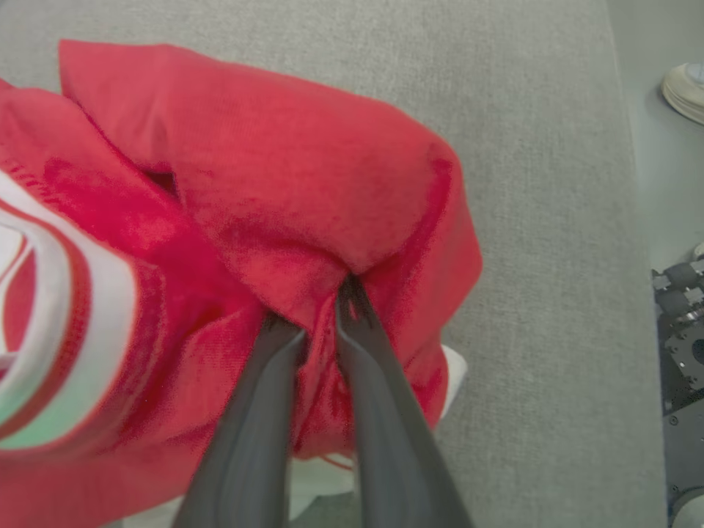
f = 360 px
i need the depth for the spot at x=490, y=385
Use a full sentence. The spot at x=490, y=385 is at a depth of 5.8in.
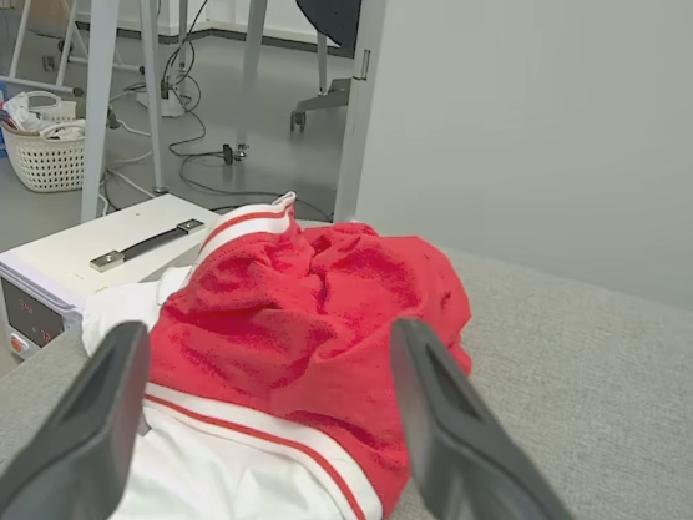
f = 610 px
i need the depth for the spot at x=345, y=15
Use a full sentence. The spot at x=345, y=15 is at a depth of 67.9in.
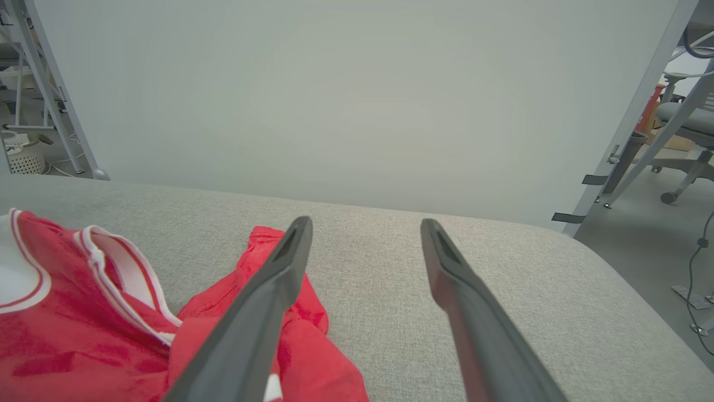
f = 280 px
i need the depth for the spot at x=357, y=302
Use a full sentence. The spot at x=357, y=302 is at a depth of 9.6in.
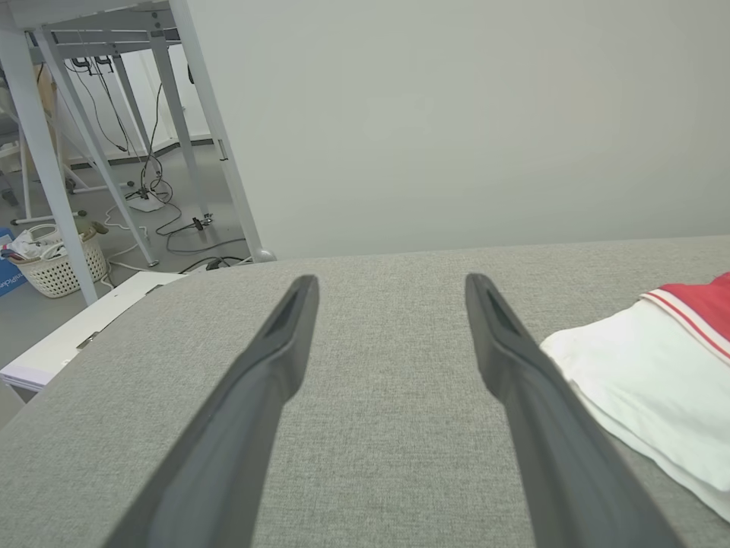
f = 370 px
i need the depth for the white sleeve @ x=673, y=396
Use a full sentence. The white sleeve @ x=673, y=396 is at a depth of 8.0in.
